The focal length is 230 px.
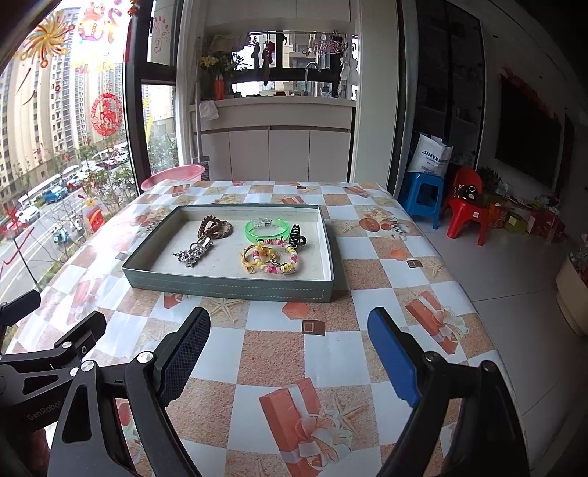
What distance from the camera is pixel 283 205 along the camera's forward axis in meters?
0.42

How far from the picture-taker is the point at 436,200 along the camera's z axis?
4.929ft

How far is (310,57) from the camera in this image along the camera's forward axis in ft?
4.77

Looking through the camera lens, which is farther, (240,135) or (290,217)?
(240,135)

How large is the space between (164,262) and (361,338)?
305mm

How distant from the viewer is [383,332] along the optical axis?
0.09 metres

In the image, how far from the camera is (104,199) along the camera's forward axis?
2.848ft

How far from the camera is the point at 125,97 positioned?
0.81m

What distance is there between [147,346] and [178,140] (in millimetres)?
1663

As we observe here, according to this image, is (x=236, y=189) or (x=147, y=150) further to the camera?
(x=147, y=150)

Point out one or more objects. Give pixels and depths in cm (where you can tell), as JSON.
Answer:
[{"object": "green bangle", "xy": [265, 235]}, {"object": "blue stool", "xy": [423, 197], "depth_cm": 155.3}, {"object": "red chair", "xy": [467, 208], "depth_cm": 131.8}, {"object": "shallow grey-green tray", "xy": [228, 286], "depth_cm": 25.7}, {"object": "pink-and-yellow beaded bracelet", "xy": [283, 262]}, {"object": "pink basin", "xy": [173, 174]}]

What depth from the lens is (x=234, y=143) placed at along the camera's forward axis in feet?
4.79

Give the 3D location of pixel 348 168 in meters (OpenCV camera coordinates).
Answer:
(0.446, -0.603, 1.538)

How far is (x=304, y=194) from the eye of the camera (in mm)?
554

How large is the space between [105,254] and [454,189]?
2133mm

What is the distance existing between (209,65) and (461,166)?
2215mm

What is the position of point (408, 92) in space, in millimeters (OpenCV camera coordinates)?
(778, -1026, 1036)

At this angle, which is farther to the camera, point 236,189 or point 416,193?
point 416,193
